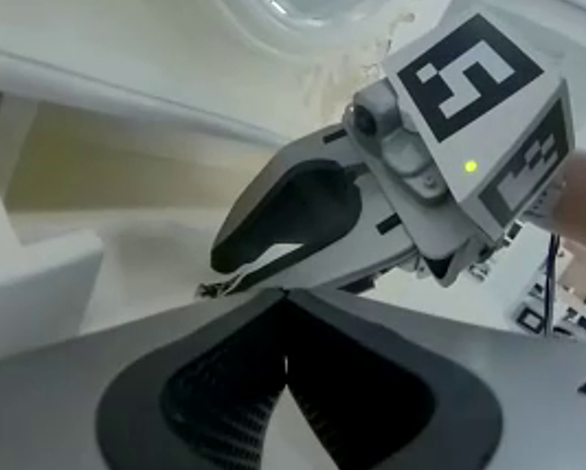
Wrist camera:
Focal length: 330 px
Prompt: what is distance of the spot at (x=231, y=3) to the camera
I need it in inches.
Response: I'd estimate 8.8 inches.

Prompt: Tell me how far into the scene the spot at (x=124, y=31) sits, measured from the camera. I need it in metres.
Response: Roughly 0.192 metres from the viewpoint.

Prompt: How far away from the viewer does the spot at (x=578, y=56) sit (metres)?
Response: Its depth is about 1.858 metres.

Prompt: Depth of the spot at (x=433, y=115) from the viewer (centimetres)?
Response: The spot at (x=433, y=115) sits about 13.1 centimetres away.

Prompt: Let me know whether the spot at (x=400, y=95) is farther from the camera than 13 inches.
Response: nope

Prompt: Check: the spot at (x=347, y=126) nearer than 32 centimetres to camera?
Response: yep

